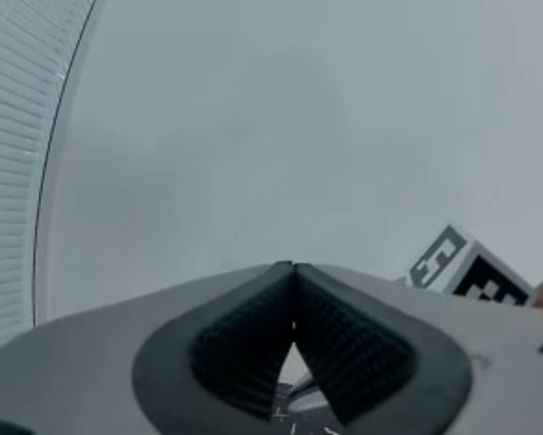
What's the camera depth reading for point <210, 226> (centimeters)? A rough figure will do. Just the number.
69
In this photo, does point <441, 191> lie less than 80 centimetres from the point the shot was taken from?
yes
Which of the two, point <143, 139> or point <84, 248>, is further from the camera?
point <143, 139>
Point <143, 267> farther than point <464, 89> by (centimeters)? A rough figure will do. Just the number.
17
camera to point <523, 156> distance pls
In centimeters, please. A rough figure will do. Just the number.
54
